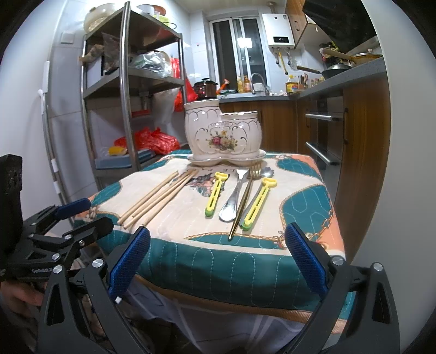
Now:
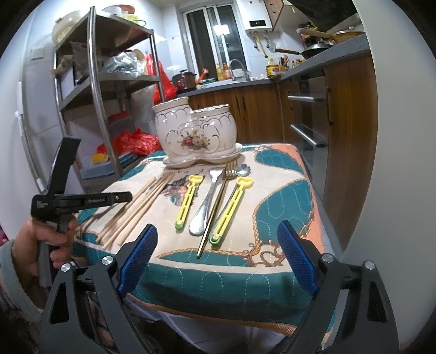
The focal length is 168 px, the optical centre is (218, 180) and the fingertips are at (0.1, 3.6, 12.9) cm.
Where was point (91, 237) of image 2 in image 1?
[109, 217]
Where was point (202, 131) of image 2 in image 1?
[231, 132]
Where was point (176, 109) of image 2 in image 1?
[208, 109]
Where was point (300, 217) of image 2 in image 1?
[322, 213]
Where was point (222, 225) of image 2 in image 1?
[252, 213]
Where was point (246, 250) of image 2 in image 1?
[275, 236]
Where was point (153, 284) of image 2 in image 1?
[178, 265]
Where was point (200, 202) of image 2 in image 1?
[228, 195]
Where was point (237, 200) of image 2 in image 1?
[264, 195]
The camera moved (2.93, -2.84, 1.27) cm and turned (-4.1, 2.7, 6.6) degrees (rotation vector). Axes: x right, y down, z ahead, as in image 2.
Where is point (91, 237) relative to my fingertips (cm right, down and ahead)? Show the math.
Same point in image 1: (109, 217)
Lens distortion: too large to triangulate
Estimated depth ≈ 20.1 cm
Right of the camera ≈ -20.2 cm
Down from the camera ≈ 9.1 cm
Offset = (right, down, depth) − fingertips = (-20.2, 9.1, 20.1) − (0.1, 3.6, 12.9) = (-20.3, 5.5, 7.2) cm
Would the fingertips close on that exact spot? no
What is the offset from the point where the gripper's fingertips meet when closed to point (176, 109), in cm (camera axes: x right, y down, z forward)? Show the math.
Same point in image 1: (208, 109)
Lens distortion: too large to triangulate
Estimated depth ≈ 31.1 cm
Right of the camera ≈ -8.4 cm
Down from the camera ≈ -14.2 cm
Offset = (right, down, depth) − fingertips = (-8.4, -14.2, 31.1) − (0.1, 3.6, 12.9) = (-8.5, -17.8, 18.2) cm
Would the fingertips close on that exact spot? no
